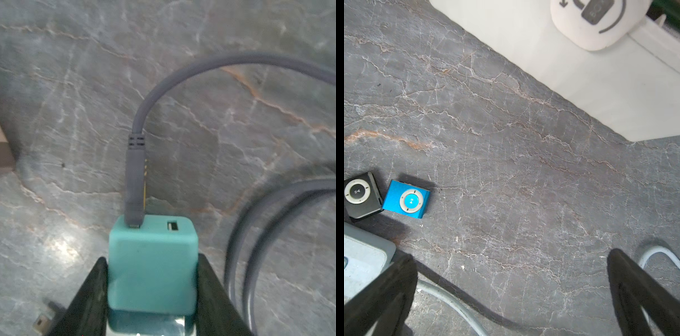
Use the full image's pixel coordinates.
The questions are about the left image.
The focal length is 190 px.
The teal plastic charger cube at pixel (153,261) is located 1.9 cm from the end effector's fingertips.
